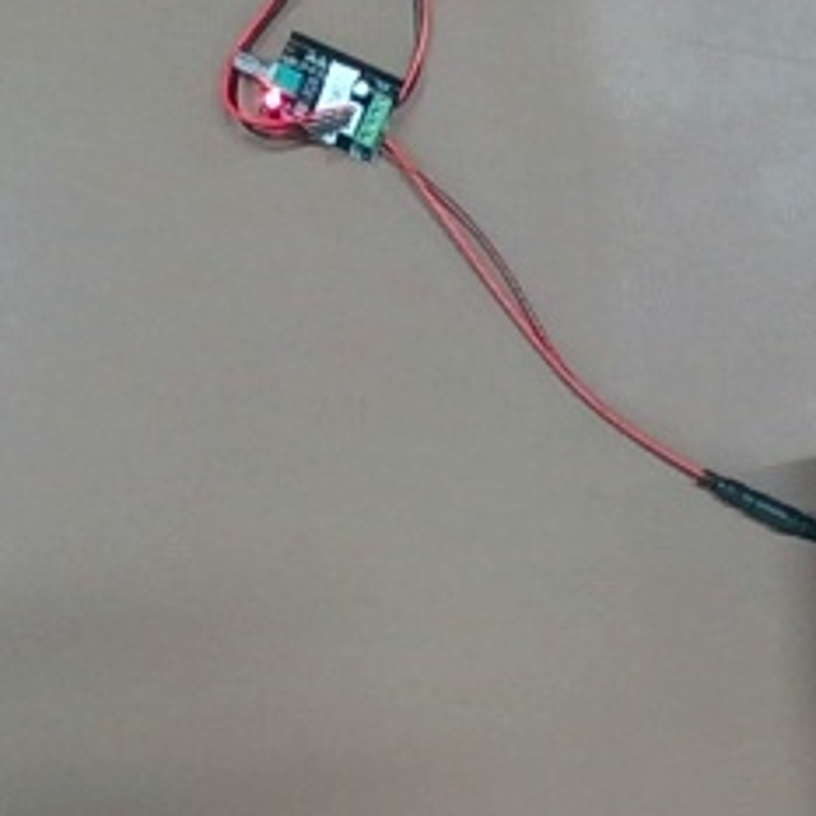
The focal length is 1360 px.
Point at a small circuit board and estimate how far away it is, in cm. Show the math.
Pixel: (344, 96)
Opposite edges: (267, 70), (385, 121)
Span in pixels = sqrt((385 - 267)**2 + (121 - 70)**2) = 129 px
Actual span ~ 5.1 cm
Distance from the camera = focal length * actual span / span in pixels = 1360 * 5.1 / 129 = 53.8 cm
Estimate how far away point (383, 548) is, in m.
0.57
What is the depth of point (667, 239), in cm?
55.4
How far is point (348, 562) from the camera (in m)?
0.57
